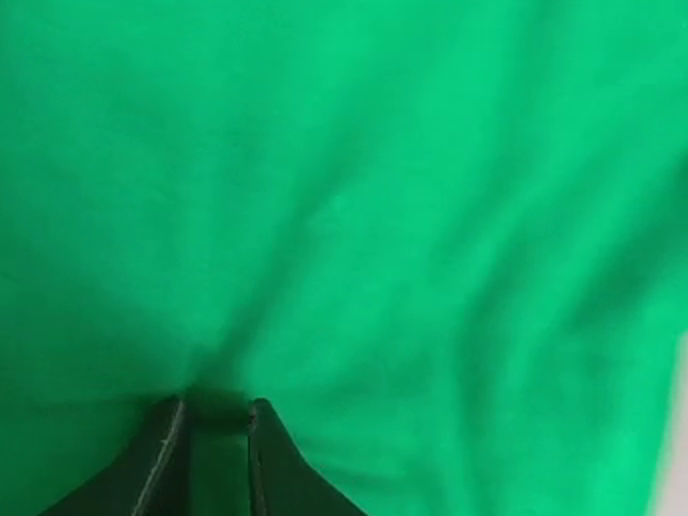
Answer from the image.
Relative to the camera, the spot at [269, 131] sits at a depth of 140 millimetres.
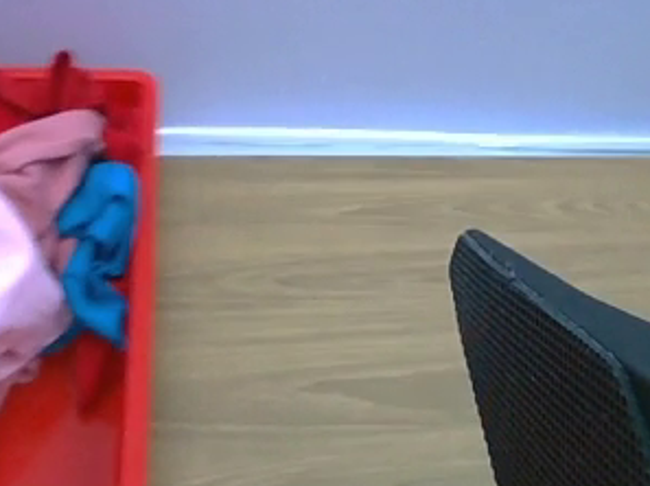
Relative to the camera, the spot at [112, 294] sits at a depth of 548 millimetres.
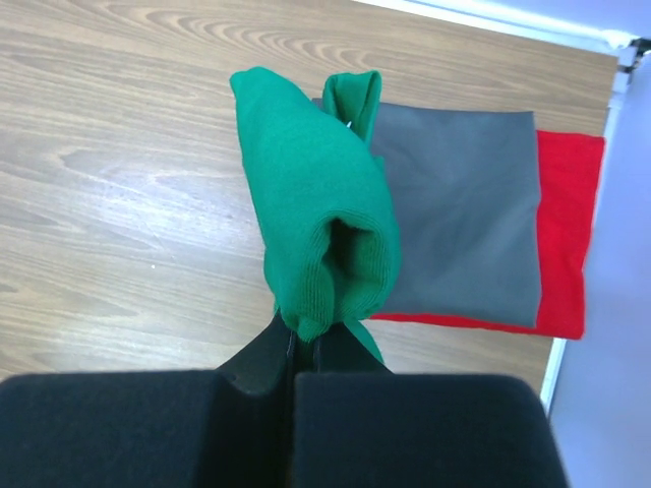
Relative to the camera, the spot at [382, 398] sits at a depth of 33 millimetres.
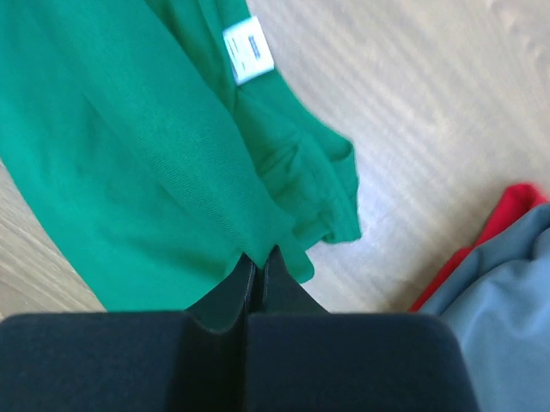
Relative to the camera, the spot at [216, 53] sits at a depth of 210 millimetres.
